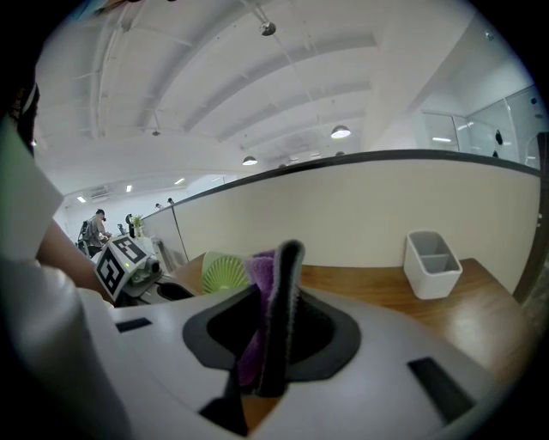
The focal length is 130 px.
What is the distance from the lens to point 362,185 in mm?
250

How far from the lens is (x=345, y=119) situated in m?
3.409

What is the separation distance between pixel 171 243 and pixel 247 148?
17.645ft

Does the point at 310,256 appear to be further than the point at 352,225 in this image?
Yes

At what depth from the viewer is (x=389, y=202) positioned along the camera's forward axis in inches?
9.06

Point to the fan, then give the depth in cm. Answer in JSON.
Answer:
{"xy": [225, 273], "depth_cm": 16.8}

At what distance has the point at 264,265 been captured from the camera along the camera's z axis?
97 millimetres

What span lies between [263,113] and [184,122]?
2448mm

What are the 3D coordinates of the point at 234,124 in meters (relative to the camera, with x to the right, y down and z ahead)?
(-1.390, -3.160, 3.559)

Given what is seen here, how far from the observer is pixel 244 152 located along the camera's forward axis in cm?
532.3

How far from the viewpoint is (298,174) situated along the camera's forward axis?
309mm

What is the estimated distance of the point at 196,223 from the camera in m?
0.566

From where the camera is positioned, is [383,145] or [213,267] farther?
[383,145]

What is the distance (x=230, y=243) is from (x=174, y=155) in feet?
15.042

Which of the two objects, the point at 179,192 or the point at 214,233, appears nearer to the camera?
the point at 214,233

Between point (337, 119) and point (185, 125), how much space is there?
489.1 centimetres

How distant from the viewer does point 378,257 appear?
0.861ft

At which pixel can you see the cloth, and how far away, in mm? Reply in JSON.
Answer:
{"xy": [280, 296], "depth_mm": 78}

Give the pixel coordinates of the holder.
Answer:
[431,263]

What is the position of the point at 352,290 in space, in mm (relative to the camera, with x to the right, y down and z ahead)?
(158, 147, 226)
